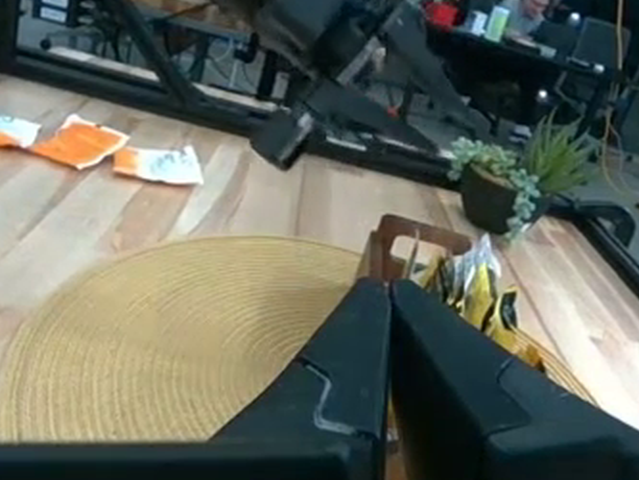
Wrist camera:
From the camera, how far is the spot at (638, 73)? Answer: 3.814 m
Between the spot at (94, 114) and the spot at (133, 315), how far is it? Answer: 0.373 m
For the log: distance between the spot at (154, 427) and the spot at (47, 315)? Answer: 0.103 m
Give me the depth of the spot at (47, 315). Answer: 0.353 m
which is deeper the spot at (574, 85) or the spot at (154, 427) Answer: the spot at (574, 85)
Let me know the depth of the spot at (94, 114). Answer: 0.671 m
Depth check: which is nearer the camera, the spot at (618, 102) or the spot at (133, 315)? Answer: the spot at (133, 315)
